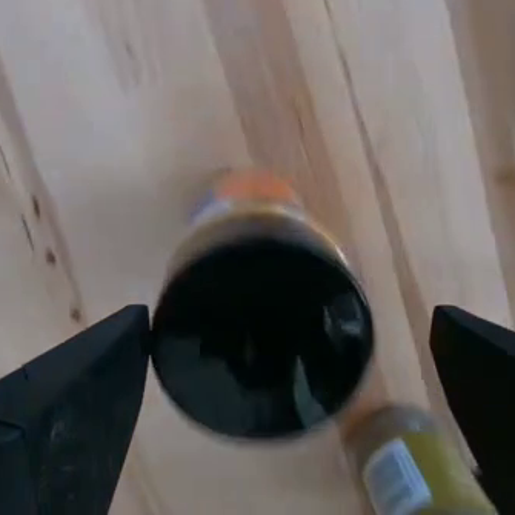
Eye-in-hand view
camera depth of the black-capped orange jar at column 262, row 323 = 101 millimetres
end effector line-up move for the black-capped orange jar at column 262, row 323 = Left 7 millimetres / up 4 millimetres
